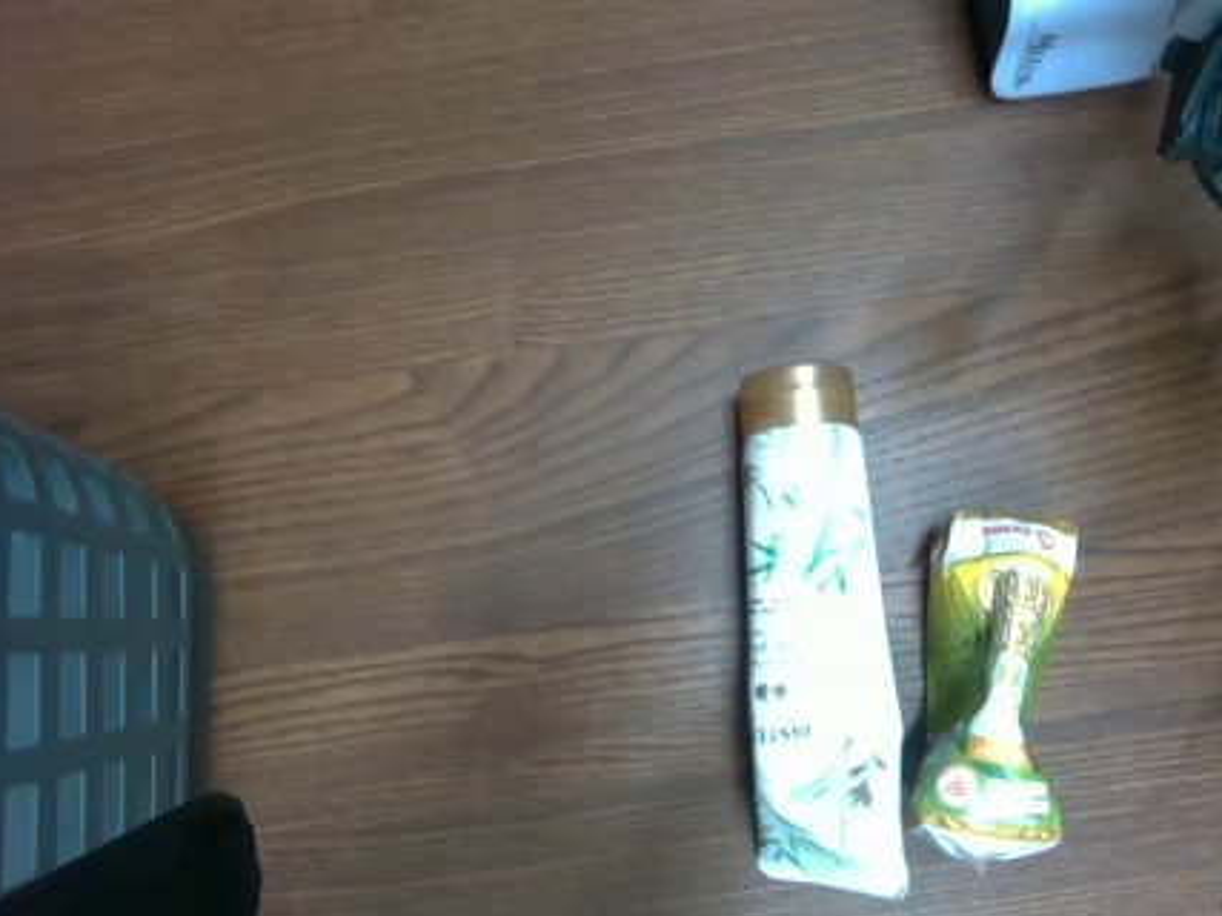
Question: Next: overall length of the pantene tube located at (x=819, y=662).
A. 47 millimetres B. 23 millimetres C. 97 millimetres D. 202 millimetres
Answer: D

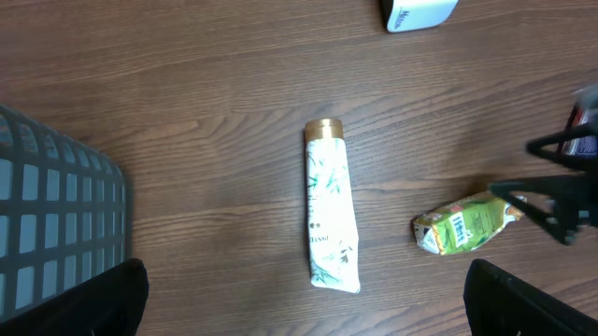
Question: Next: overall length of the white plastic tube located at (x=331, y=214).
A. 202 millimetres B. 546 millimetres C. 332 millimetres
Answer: A

